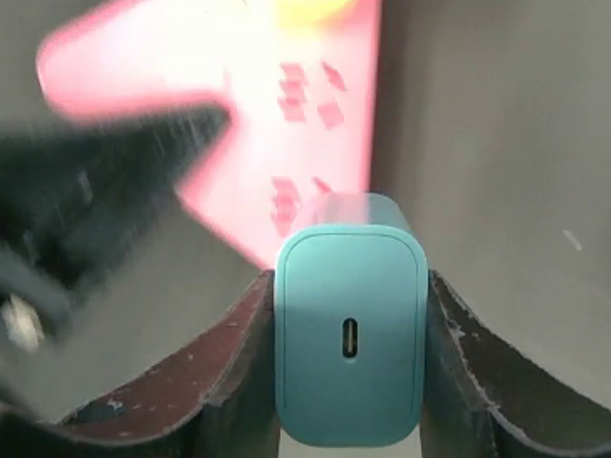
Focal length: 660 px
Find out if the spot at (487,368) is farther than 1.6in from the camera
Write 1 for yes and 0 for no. 1
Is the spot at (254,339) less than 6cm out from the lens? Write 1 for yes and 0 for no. 0
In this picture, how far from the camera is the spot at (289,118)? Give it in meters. 0.236m
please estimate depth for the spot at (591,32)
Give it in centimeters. 21.5cm
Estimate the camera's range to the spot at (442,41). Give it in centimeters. 24.5cm
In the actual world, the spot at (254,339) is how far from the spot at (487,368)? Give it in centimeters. 3.6cm
